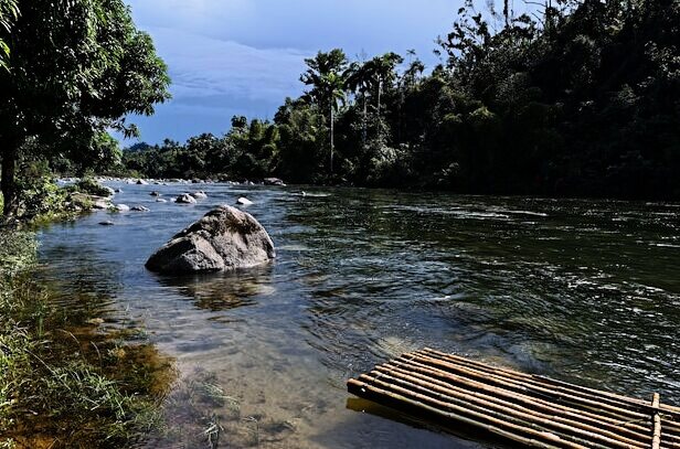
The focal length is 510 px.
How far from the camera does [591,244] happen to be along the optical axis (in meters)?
15.8

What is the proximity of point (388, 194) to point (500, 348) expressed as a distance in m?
35.6

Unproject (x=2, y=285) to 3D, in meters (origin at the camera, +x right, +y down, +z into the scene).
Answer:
(-5.06, 0.91, 7.59)

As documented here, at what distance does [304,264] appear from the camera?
12.5 m

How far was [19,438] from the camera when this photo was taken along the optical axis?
4051 mm

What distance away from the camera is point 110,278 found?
34.3 ft

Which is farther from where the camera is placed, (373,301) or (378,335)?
(373,301)

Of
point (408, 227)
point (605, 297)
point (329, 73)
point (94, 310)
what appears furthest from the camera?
point (329, 73)

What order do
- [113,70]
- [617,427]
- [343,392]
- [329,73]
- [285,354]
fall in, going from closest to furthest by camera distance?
[617,427]
[343,392]
[285,354]
[113,70]
[329,73]

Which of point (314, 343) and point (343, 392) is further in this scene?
point (314, 343)

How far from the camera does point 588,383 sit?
5.77m

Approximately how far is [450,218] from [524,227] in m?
3.96

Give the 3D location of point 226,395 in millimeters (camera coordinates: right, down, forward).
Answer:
(-1155, 1746, 5160)

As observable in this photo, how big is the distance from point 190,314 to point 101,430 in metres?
3.77

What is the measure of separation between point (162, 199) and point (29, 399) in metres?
31.6

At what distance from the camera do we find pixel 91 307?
818 centimetres

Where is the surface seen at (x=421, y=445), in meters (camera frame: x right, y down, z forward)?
(0.69, 1.89, 4.32)

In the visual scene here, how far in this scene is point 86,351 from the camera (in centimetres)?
610

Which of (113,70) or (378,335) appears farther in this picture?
(113,70)

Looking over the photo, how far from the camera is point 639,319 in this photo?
811 cm

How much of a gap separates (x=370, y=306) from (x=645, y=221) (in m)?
18.3

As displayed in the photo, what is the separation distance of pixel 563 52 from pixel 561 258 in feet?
148

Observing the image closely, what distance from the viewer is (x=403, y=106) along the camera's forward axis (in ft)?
235
